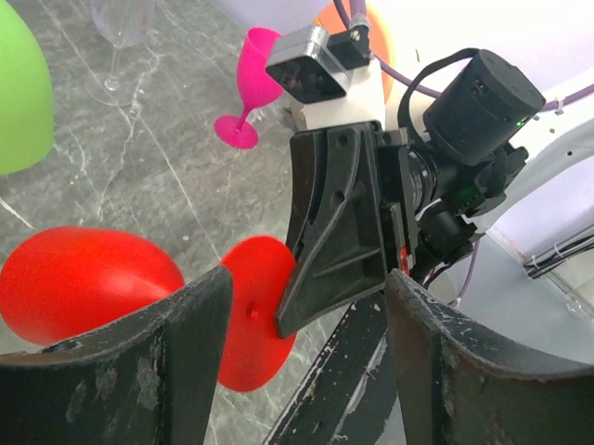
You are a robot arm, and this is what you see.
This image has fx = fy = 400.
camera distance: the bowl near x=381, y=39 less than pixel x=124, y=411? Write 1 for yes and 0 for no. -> 0
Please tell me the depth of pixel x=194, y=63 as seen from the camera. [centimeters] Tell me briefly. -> Looking through the camera, pixel x=194, y=63 is about 72.9 cm away.
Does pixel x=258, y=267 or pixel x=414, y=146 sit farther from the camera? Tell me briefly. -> Of pixel x=258, y=267 and pixel x=414, y=146, the camera is farther from pixel x=414, y=146.
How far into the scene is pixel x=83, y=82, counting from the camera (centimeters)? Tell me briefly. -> Seen from the camera, pixel x=83, y=82 lies at a depth of 58.6 cm.
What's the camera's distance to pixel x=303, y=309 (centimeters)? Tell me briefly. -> From where the picture was taken, pixel x=303, y=309 is about 21.7 cm away.
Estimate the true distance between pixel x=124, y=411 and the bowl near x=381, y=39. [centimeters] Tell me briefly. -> As the crow flies, pixel x=124, y=411 to the bowl near x=381, y=39 is 58.1 cm.
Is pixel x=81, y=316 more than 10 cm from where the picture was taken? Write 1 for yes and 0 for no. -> 1
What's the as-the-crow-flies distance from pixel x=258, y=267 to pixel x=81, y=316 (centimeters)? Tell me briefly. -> The real-world distance between pixel x=258, y=267 and pixel x=81, y=316 is approximately 10.4 cm.
